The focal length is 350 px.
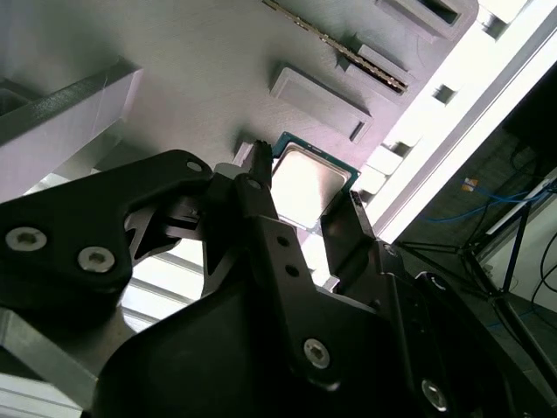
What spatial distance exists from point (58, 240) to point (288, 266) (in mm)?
48

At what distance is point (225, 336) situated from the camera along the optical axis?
67 mm

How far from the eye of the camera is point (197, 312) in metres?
0.069

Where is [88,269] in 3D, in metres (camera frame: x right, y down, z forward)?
(-0.035, 0.011, 0.063)

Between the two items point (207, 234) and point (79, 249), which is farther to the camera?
point (207, 234)

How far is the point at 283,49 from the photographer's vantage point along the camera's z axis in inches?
7.19

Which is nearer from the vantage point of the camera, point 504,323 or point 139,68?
point 139,68

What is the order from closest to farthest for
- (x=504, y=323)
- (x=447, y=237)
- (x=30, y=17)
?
(x=30, y=17) → (x=504, y=323) → (x=447, y=237)

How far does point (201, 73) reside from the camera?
0.190 metres

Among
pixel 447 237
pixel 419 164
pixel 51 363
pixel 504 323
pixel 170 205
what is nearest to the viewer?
pixel 51 363

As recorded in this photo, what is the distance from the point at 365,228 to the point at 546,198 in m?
1.224

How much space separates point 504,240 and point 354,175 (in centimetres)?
124.0

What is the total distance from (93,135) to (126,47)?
5.4 cm

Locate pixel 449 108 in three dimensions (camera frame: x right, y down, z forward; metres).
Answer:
(0.102, -0.060, 0.207)

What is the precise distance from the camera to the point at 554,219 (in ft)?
3.627

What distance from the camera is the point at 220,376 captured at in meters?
0.059

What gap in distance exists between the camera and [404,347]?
0.075m

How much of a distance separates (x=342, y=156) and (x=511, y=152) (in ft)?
3.869

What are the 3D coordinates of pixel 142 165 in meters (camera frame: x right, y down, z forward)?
(-0.038, -0.012, 0.098)

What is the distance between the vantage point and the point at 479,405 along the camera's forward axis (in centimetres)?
8.3

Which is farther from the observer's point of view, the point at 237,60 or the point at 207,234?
the point at 237,60

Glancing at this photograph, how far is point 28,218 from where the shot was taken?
0.066 m

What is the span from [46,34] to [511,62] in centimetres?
25.5
